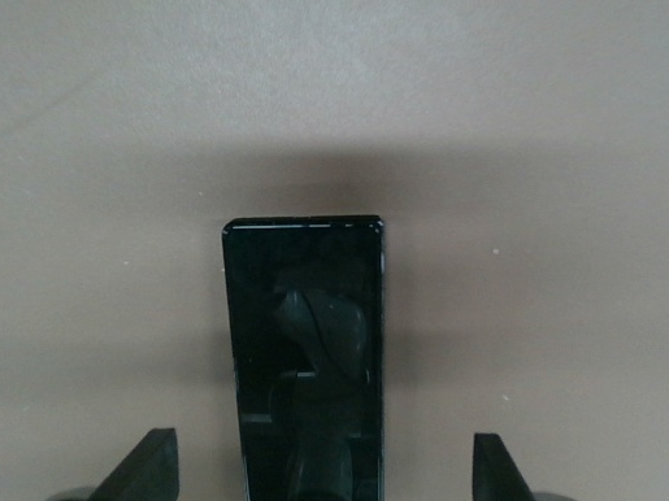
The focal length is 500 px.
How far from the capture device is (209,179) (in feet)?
0.73

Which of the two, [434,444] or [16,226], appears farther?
[434,444]

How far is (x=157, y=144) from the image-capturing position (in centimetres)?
21.9

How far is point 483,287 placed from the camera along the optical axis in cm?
23.5

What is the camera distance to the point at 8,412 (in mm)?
252

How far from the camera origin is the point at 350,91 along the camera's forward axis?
213 mm

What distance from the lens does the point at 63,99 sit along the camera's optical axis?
0.703ft

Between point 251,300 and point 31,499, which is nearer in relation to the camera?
point 251,300

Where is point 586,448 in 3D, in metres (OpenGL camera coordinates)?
(0.134, -0.106, -0.257)

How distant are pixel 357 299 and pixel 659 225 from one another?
0.476 feet

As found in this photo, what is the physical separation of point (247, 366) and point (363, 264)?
7.2cm

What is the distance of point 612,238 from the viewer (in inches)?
8.94

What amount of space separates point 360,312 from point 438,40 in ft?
0.39

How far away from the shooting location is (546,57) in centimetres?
20.7

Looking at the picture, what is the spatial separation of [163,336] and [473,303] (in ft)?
0.49

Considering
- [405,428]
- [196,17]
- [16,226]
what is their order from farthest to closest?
[405,428], [16,226], [196,17]

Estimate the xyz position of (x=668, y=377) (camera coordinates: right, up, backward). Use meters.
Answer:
(0.172, -0.065, -0.246)

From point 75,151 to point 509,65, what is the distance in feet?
0.61

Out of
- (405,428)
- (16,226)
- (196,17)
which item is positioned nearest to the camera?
(196,17)

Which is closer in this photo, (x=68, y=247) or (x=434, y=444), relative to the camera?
(x=68, y=247)

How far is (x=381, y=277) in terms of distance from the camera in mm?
222

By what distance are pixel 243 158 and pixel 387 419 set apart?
146mm

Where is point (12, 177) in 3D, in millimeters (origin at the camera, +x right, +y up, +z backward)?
(-138, 31, -222)
